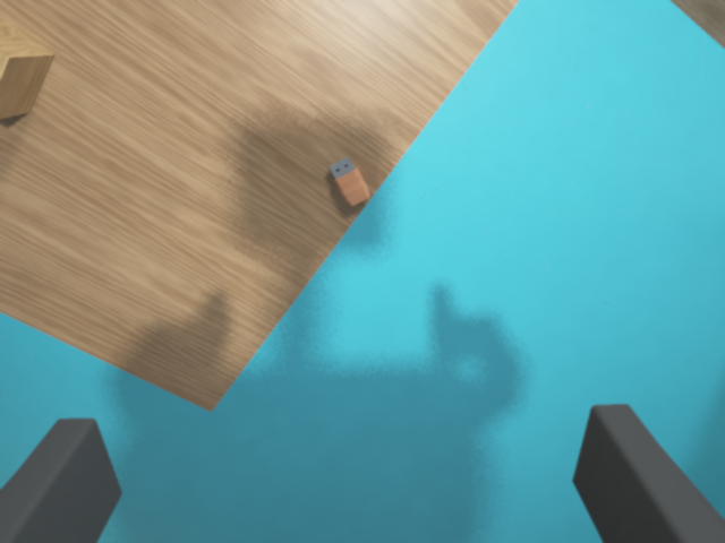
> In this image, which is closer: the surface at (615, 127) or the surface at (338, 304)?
the surface at (615, 127)
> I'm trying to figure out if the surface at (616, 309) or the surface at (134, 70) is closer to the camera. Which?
the surface at (134, 70)
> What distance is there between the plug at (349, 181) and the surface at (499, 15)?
129 mm
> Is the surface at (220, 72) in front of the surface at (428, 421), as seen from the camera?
yes
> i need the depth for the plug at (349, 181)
298 mm
